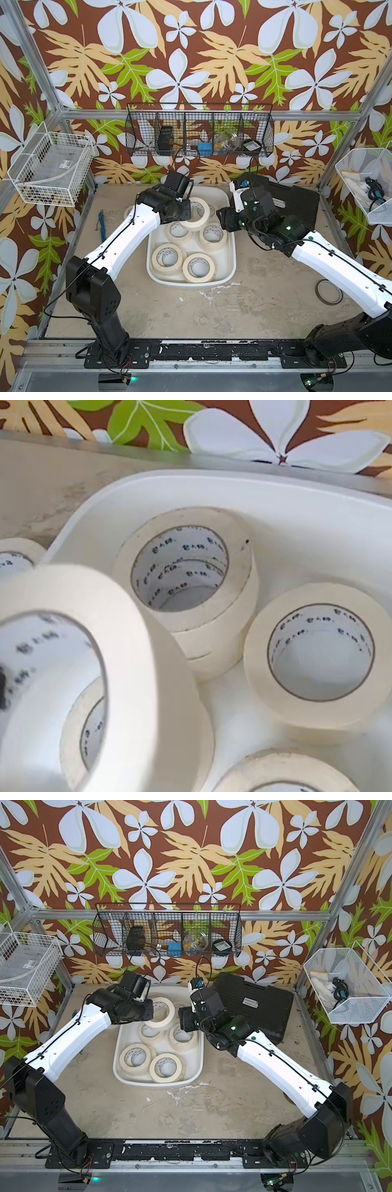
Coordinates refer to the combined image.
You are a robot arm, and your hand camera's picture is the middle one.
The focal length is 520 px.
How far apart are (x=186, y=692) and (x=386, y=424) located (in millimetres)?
418

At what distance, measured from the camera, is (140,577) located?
0.442 m

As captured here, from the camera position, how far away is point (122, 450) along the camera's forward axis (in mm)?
672

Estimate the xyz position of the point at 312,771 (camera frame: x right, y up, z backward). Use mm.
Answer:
(71, -100, -306)

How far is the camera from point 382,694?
361mm

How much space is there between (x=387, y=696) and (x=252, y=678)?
9.8 cm

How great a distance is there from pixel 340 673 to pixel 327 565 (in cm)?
9.1

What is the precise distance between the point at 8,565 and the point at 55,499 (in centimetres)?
10.9

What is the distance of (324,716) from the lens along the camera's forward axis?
36.2 cm

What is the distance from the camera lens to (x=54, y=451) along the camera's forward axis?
0.670 m

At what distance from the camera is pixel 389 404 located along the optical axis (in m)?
0.495

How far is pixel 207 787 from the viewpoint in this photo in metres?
0.390

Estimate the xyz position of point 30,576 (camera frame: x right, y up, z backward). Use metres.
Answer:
(-0.063, 0.006, -0.209)

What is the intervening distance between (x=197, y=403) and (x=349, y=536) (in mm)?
249

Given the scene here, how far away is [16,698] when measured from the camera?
0.231 meters

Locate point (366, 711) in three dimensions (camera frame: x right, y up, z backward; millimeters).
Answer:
(121, -77, -358)

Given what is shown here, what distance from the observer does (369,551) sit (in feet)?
1.377

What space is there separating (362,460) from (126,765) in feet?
1.549
